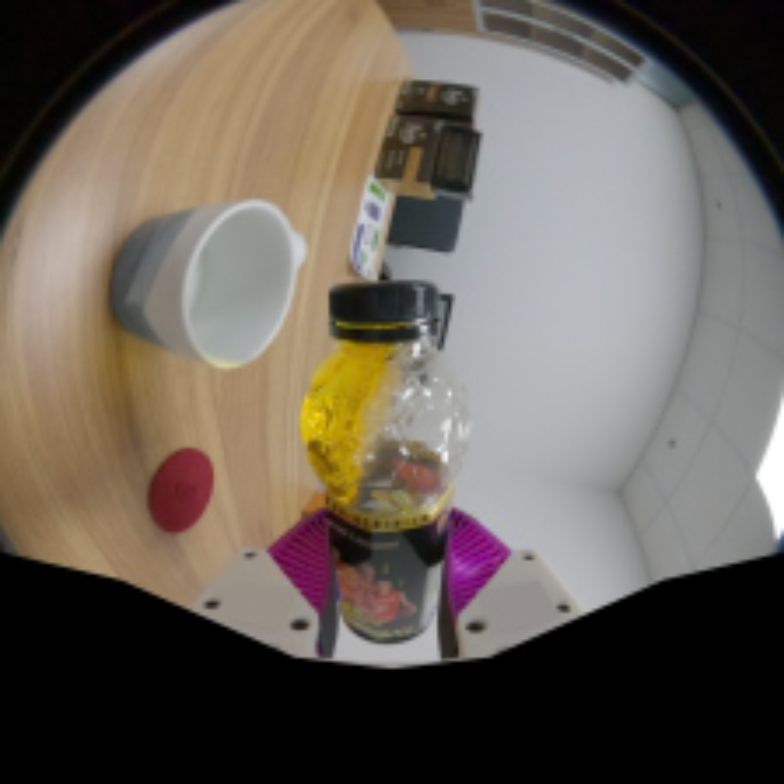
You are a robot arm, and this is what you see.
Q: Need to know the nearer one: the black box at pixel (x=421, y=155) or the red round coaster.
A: the red round coaster
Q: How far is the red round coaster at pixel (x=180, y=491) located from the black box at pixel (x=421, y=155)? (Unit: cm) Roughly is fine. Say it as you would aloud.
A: fifty-seven centimetres
